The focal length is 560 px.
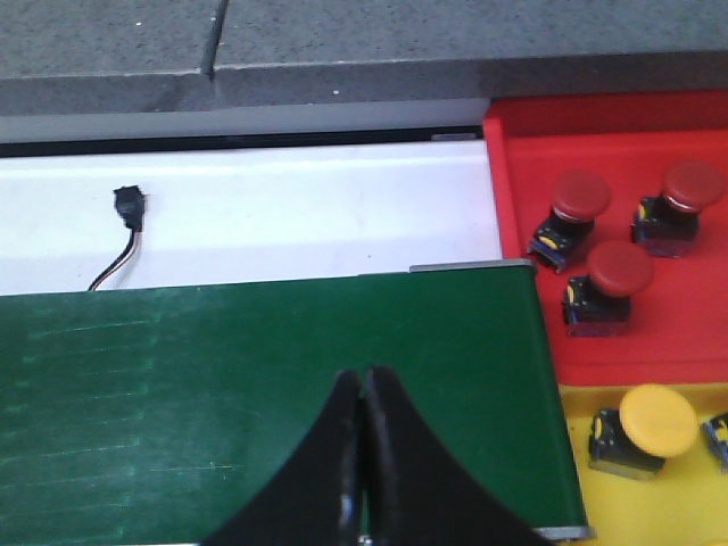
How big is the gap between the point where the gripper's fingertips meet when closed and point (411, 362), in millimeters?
208

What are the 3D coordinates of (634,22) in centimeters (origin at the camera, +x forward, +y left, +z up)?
(42.5, -20.6, 17.8)

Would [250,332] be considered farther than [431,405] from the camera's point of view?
Yes

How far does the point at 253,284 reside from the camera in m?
0.352

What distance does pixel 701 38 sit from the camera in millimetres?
411

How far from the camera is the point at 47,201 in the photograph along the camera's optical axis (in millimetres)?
490

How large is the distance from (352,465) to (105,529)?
0.869 ft

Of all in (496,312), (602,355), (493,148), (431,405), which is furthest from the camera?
(493,148)

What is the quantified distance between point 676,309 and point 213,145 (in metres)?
0.400

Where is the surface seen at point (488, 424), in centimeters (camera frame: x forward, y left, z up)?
(30.1, -6.8, -8.8)

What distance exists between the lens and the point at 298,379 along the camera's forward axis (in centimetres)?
32.0

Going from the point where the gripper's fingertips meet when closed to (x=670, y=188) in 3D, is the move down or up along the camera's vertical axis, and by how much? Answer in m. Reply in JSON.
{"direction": "up", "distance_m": 0.078}

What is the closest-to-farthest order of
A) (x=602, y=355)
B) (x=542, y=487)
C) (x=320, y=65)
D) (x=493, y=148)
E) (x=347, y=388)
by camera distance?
(x=347, y=388)
(x=542, y=487)
(x=602, y=355)
(x=320, y=65)
(x=493, y=148)

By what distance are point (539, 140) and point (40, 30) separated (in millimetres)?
425

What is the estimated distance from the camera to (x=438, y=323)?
332 mm

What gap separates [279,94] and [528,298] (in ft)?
0.819

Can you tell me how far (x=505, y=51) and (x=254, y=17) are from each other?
0.200 m

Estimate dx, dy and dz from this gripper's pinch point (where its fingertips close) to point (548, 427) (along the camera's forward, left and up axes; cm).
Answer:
(18.2, -9.7, -5.7)

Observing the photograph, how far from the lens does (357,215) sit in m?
0.463

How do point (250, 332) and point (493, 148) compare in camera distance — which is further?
point (493, 148)

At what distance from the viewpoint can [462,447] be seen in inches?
11.64

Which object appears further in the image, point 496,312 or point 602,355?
point 602,355

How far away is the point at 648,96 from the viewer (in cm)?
45.2

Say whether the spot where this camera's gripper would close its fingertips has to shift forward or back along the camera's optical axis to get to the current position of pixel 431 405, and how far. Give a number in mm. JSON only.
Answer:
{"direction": "forward", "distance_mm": 192}

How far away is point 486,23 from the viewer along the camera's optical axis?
0.434 meters

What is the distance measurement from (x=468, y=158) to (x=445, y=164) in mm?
21

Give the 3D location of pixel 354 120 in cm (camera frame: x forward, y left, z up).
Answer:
(49.0, 0.5, 12.2)
